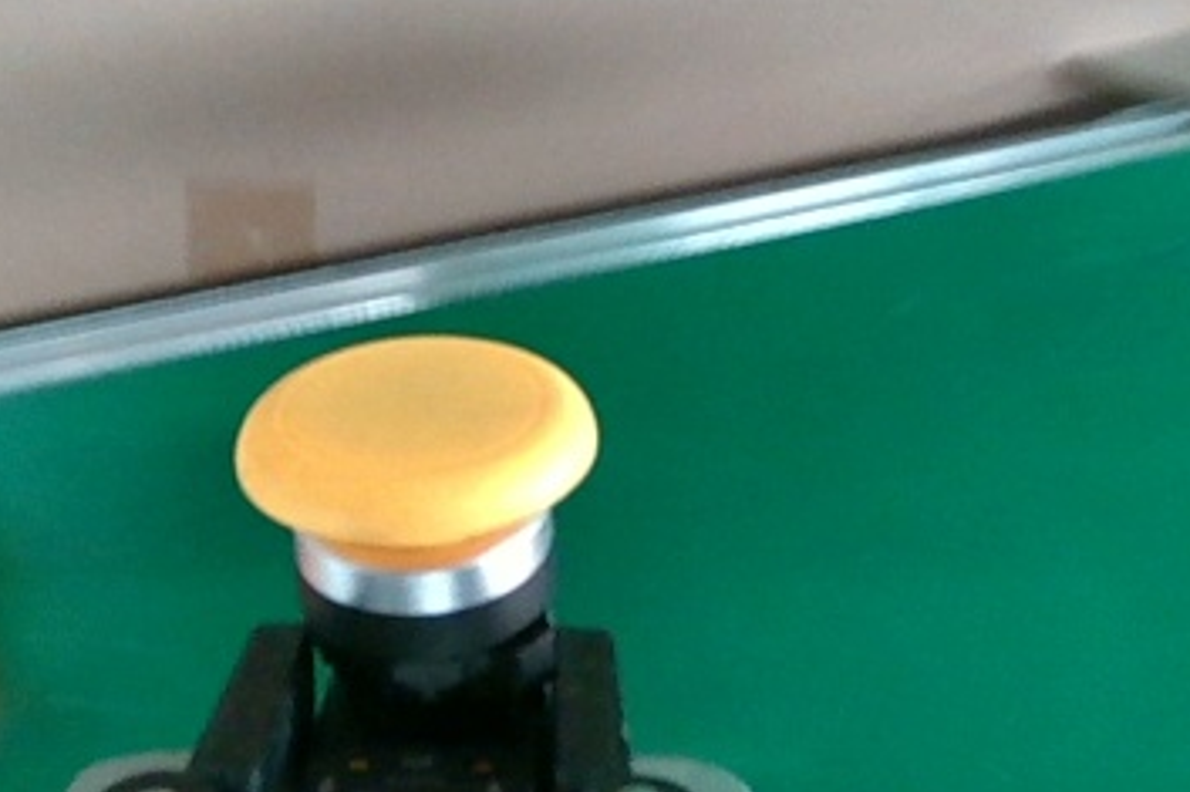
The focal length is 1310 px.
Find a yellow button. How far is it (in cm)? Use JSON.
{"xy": [429, 443], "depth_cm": 14.5}
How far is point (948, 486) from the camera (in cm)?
24.8
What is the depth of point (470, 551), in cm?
13.9
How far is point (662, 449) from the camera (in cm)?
24.4
